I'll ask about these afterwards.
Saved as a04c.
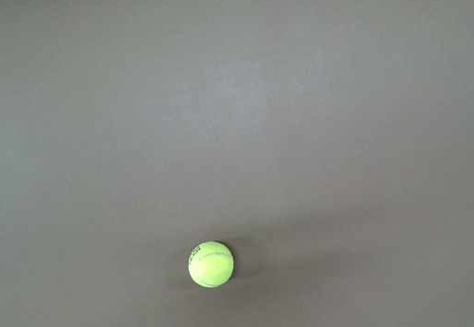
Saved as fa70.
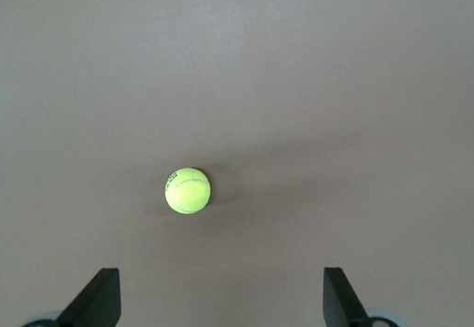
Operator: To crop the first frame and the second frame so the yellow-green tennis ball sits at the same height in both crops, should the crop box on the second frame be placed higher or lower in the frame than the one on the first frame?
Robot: higher
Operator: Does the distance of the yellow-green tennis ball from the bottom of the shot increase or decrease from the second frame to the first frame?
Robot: decrease
